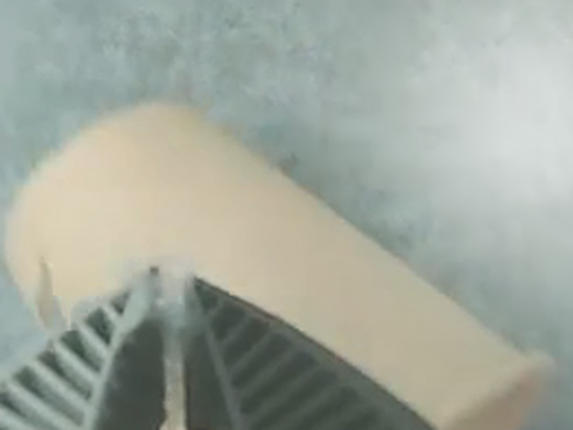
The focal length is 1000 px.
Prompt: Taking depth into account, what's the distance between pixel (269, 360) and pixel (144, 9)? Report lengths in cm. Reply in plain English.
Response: Around 15.4 centimeters, point to point.

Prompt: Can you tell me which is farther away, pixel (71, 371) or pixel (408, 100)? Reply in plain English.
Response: Probably pixel (408, 100).

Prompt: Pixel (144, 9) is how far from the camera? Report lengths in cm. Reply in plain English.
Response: Pixel (144, 9) sits about 24.5 centimeters away.

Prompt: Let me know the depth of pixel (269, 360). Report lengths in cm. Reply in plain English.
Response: Close to 11.0 centimeters.

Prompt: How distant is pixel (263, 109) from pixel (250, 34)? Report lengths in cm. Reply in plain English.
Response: Around 2.1 centimeters, point to point.

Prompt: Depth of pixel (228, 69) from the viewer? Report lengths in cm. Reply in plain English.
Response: Approximately 23.7 centimeters.

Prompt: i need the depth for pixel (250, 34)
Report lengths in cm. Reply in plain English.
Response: Pixel (250, 34) sits about 24.0 centimeters away.

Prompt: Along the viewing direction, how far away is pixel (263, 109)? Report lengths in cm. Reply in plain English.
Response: It's roughly 23.3 centimeters from the lens.

